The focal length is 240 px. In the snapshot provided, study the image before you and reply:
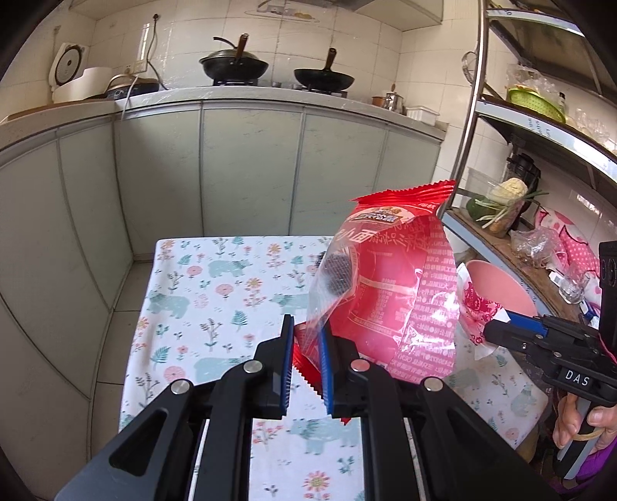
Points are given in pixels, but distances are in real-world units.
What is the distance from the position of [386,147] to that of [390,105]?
0.394m

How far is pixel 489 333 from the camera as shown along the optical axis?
14.1cm

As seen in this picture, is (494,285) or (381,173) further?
(381,173)

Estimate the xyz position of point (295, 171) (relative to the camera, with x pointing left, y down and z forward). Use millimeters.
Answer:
(43, -378, 950)

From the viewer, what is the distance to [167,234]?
93.2 centimetres

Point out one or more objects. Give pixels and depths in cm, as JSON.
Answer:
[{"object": "red wrapper", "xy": [390, 278], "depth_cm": 12.7}]

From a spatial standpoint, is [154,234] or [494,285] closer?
[494,285]

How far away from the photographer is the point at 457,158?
22.86 inches

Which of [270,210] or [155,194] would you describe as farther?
[270,210]

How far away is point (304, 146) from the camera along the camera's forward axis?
0.889 metres

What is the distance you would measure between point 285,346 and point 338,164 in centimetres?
101.1

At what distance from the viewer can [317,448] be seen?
0.523 feet

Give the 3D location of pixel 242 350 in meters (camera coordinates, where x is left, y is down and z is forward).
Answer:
(0.068, 0.094, 0.237)

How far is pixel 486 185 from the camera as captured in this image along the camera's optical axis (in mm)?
517

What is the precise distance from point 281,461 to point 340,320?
14.1cm

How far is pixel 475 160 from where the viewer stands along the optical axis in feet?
2.801

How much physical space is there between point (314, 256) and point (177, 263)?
0.219 meters

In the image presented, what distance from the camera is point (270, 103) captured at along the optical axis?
0.745 m
